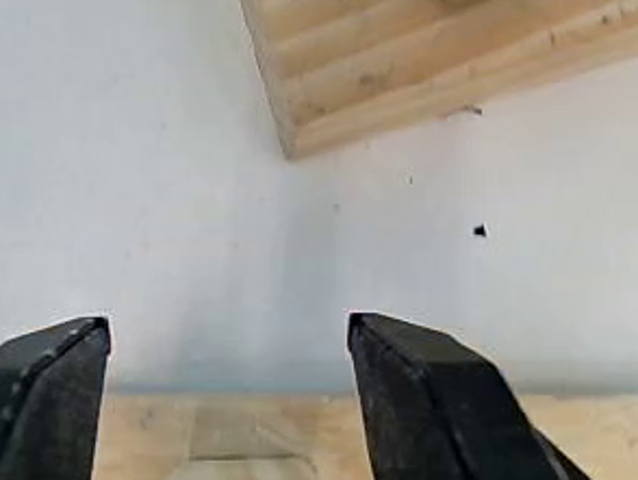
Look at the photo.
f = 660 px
**Depth to pixel (179,57), please.**
13.7 centimeters

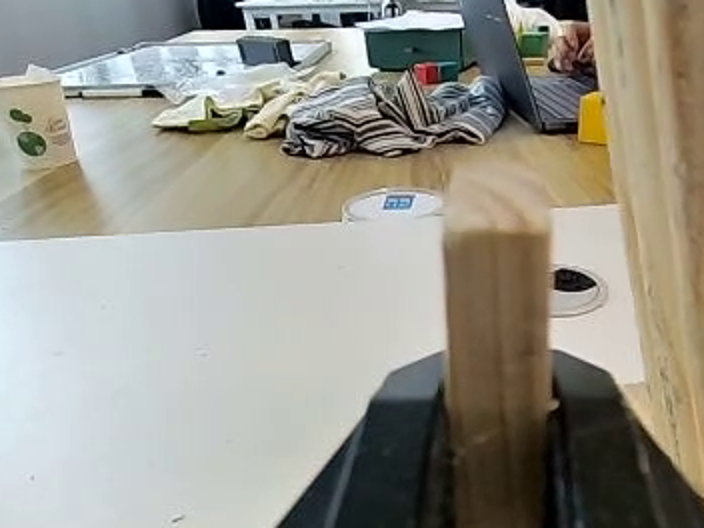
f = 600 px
**Depth to pixel (5,205), please.**
52.4 centimeters

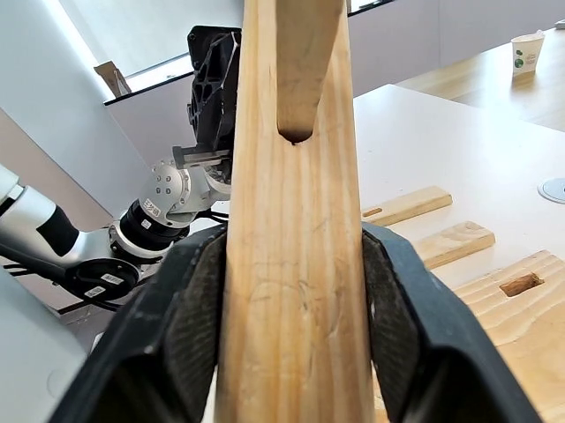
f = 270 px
**Depth to pixel (225,393), please.**
6.8 centimeters

